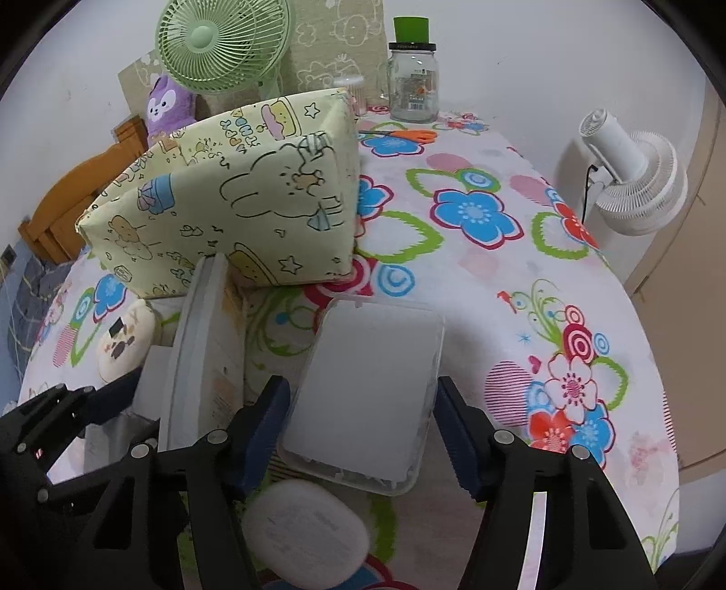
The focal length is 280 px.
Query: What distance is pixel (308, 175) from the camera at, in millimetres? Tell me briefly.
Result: Pixel (308, 175) sits 108 millimetres from the camera.
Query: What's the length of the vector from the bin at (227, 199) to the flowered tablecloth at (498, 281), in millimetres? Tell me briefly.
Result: The bin at (227, 199) and the flowered tablecloth at (498, 281) sit about 169 millimetres from each other.
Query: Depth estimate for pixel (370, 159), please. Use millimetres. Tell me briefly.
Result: Pixel (370, 159) sits 285 millimetres from the camera.
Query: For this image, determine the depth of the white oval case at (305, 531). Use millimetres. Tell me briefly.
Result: The camera sees the white oval case at (305, 531) at a depth of 83 millimetres.
